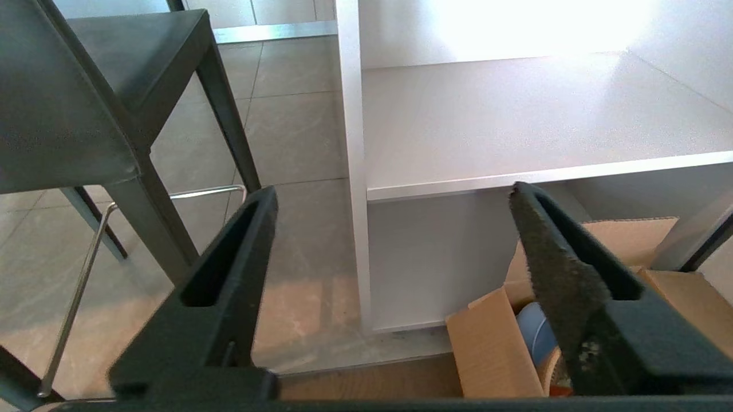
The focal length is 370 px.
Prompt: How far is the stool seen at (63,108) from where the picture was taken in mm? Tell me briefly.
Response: The camera is 300 mm from the stool seen at (63,108).

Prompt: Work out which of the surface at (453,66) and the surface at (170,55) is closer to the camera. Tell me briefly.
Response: the surface at (170,55)

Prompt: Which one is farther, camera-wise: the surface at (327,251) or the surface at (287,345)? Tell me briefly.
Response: The surface at (327,251) is further away.

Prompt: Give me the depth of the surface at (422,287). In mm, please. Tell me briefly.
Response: About 717 mm from the camera.

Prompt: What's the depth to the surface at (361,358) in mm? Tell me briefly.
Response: The camera is 747 mm from the surface at (361,358).

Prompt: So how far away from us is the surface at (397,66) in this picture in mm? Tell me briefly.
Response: The depth is 667 mm.

